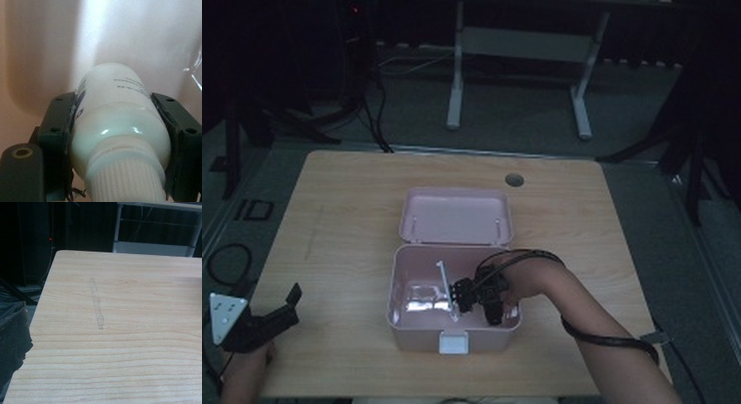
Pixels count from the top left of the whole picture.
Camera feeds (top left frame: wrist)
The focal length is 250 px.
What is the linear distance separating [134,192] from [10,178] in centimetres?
3.2

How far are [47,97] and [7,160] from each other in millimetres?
76

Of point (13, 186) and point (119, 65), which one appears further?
point (119, 65)

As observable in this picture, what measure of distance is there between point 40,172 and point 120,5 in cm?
8.6

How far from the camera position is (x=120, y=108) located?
3.03 inches

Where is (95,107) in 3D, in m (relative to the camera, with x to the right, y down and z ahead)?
(-0.002, 0.002, 0.080)

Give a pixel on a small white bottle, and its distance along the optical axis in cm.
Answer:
[117, 125], 7.5 cm

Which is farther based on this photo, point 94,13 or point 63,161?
point 94,13

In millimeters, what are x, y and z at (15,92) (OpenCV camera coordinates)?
(-50, -5, 141)

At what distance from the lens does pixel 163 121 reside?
3.52 inches

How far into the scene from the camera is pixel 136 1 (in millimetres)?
115

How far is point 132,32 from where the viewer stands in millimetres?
122

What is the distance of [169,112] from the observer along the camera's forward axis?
0.293ft

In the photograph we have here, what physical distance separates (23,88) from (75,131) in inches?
2.85

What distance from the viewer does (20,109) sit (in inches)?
5.72

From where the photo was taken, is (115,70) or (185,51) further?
(185,51)

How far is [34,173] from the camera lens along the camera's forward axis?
0.209ft

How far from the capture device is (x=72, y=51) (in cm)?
12.8
